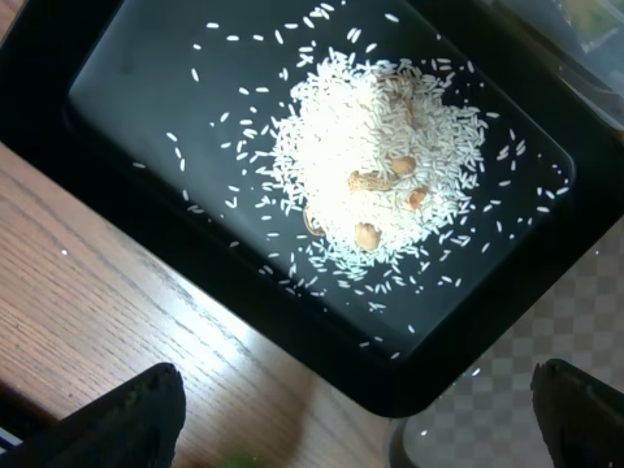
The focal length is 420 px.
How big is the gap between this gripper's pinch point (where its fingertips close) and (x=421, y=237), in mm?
158

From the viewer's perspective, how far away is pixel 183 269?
0.726 feet

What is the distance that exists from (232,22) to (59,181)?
116 millimetres

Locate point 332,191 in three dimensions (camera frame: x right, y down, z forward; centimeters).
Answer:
(1.2, -2.4, 23.7)

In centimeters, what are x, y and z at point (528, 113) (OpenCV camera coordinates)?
(11.7, -6.5, 21.6)

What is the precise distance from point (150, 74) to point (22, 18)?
5.6 cm

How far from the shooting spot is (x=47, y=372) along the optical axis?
294 mm

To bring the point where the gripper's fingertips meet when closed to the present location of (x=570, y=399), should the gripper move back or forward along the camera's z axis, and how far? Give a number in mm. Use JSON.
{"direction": "back", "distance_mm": 22}

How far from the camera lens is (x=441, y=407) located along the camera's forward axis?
0.874 ft

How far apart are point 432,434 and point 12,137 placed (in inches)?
11.54

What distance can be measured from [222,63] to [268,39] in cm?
2.7

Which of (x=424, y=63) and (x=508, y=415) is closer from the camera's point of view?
(x=424, y=63)

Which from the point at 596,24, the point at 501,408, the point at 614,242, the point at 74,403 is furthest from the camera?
the point at 74,403

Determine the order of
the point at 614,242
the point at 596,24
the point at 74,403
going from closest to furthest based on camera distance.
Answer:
the point at 596,24, the point at 614,242, the point at 74,403

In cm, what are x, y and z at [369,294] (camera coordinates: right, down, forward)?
(3.5, 3.6, 25.3)

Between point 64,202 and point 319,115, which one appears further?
point 64,202

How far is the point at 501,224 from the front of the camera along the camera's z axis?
0.233 metres

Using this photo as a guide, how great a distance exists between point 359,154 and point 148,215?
4.76 inches

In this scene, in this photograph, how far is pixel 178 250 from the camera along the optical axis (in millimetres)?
233

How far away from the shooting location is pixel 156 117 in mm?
241

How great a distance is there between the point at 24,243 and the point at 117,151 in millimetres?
86

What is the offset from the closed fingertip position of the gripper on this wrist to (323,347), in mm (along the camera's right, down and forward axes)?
(-2, 33, 152)

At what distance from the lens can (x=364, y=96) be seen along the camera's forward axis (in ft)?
0.730

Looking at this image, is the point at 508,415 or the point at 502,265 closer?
the point at 502,265

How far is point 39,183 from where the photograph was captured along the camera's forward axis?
26.1 cm

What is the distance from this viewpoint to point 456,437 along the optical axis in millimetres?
271

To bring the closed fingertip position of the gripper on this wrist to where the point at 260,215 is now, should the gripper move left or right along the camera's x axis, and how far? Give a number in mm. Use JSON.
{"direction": "left", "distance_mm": 38}
